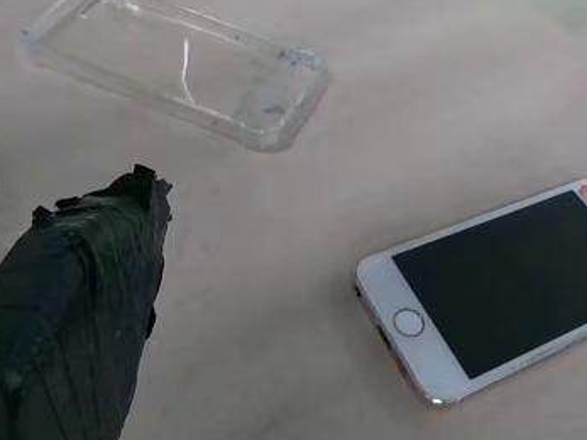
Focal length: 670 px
When the spot at <323, 114> and the spot at <43, 429> are compared by distance to the camera, the closer is the spot at <43, 429>.
In this image, the depth of the spot at <283, 166> is roughly 0.258 m.
The picture puts the spot at <208, 175> at a depth of 0.253 m.
In the comparison between the spot at <39, 415> and the spot at <252, 297>, the closer to the camera is the spot at <39, 415>.
As the crow flies, the spot at <208, 175> to the spot at <43, 429> is 0.192 m.
From where the picture was taken, the spot at <362, 136> is about 0.274 m away.
The estimated distance from the spot at <362, 136> to the spot at <39, 415> is 0.222 m.
